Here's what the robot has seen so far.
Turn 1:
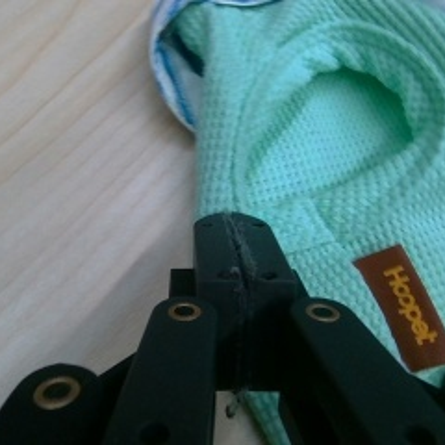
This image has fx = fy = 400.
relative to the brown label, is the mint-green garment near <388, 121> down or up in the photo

Up.

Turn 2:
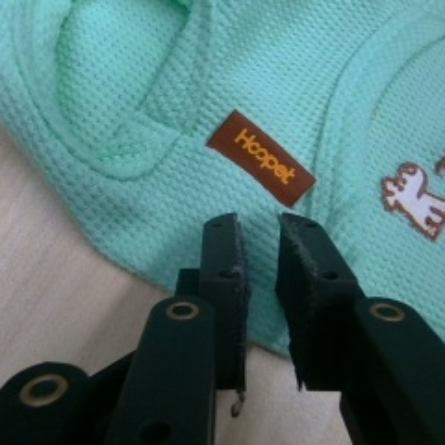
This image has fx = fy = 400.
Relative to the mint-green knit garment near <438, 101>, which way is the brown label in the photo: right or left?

Left.

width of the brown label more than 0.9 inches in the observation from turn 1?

Nope.

